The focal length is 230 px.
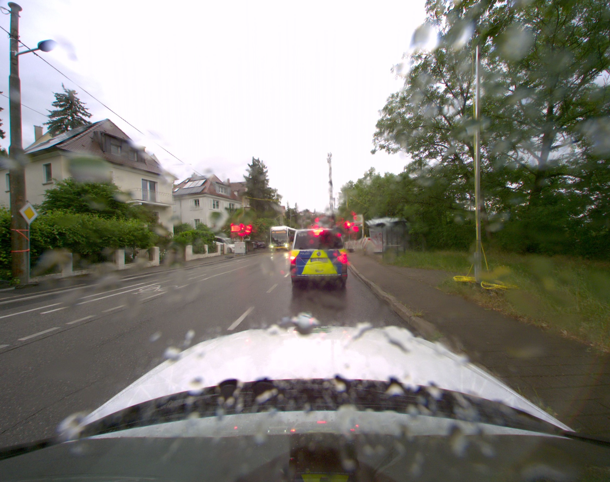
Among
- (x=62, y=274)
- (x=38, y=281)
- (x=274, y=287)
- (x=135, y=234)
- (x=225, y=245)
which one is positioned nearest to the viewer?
(x=274, y=287)

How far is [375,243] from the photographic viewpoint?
19.0 m

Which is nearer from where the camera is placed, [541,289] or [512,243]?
[541,289]

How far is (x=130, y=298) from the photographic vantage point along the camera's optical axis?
616 cm

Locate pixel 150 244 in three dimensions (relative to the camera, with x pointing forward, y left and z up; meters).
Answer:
(13.86, 9.65, -0.30)

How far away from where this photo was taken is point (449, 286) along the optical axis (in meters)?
5.49

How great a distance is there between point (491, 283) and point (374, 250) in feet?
47.6

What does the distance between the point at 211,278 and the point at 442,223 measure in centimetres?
1657

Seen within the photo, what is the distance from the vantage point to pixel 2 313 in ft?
16.3

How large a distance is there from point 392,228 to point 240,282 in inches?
558

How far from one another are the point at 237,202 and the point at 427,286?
39503 mm

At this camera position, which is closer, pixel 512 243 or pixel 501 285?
pixel 501 285

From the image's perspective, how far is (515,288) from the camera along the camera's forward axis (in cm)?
422

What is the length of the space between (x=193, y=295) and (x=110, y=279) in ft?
17.2

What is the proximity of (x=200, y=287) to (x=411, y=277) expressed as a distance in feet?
24.2

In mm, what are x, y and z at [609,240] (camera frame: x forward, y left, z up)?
(9276, -12222, -36)

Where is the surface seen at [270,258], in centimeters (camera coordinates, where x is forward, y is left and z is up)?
(1935, 325, -155)

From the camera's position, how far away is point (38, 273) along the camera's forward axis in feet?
27.8

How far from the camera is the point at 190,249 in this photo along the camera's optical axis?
1771 cm

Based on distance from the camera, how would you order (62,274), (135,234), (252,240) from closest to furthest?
(62,274) < (135,234) < (252,240)

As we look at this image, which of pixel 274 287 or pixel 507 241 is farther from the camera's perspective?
pixel 507 241

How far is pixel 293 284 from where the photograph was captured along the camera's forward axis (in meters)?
7.18

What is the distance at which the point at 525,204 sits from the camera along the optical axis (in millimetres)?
10786
